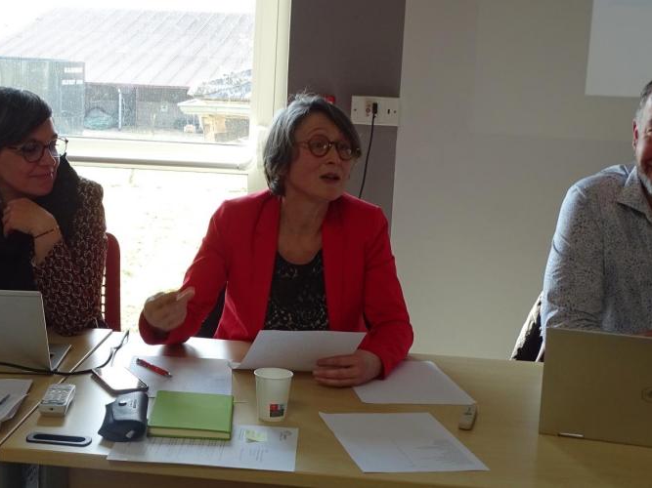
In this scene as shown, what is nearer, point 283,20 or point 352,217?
point 352,217

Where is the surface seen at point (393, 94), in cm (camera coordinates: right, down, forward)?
(24, -55, 318)

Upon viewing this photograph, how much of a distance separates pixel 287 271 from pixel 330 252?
0.39 ft

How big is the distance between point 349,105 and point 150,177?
95cm

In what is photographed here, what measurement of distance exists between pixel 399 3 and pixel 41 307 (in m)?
2.00

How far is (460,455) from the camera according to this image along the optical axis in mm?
1402

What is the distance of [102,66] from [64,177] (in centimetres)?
148

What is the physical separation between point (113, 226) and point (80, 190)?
157 cm

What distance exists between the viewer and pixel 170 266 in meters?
3.71

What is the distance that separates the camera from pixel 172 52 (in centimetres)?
347

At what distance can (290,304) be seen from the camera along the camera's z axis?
2.08 m

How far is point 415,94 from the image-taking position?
3.17 metres

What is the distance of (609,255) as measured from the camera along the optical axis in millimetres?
2137

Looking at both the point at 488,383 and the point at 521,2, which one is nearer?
the point at 488,383

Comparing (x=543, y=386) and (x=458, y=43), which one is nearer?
(x=543, y=386)

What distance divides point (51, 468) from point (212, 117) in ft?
7.61

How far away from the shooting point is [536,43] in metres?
3.14

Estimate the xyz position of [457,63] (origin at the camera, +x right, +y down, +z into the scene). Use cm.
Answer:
(47, -65, 315)

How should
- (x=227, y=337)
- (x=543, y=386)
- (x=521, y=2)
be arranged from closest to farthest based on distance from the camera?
1. (x=543, y=386)
2. (x=227, y=337)
3. (x=521, y=2)

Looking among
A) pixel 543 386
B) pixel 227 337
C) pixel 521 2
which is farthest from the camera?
pixel 521 2

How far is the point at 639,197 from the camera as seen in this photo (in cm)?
214

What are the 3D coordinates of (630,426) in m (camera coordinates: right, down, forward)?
(0.50, 0.30, 1.48)

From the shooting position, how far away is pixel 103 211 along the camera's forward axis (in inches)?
85.3
